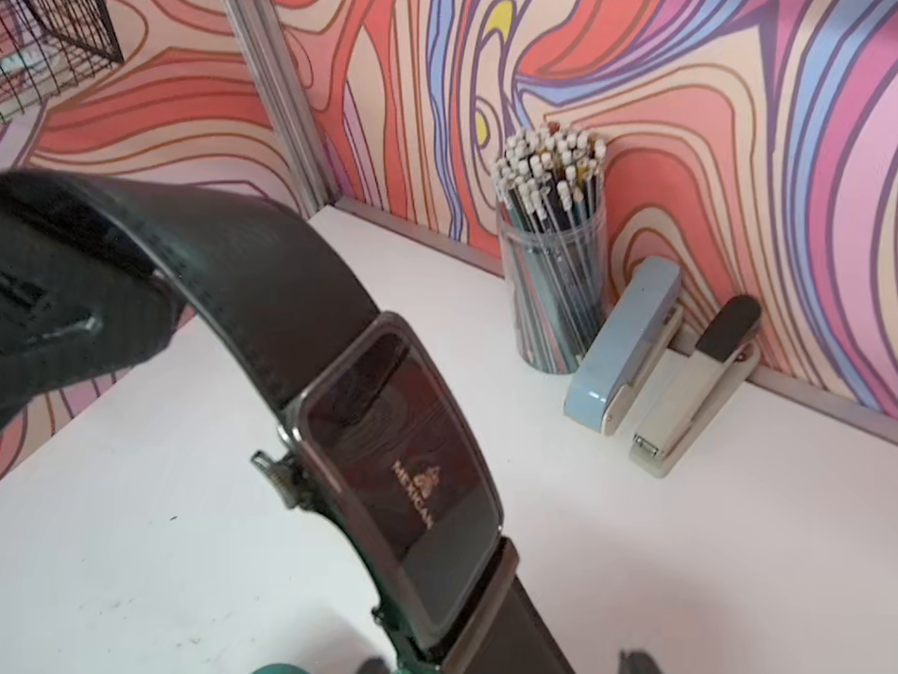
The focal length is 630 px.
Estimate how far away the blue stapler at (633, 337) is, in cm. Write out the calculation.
Actual size ≈ 15.1 cm
Edges: (583, 424), (676, 265)
Apparent size = √((676 - 583)² + (424 - 265)²) = 184 px
Depth = focal length · actual size / apparent size = 630 · 15.1 / 184 = 51.7 cm
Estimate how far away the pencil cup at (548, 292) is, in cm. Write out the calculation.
Actual size ≈ 7.6 cm
Edges: (512, 296), (605, 286)
Apparent size = √((605 - 512)² + (296 - 286)²) = 94 px
Depth = focal length · actual size / apparent size = 630 · 7.6 / 94 = 50.9 cm
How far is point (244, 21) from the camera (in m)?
0.655
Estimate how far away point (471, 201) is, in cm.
67.3
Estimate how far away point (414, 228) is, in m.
0.741
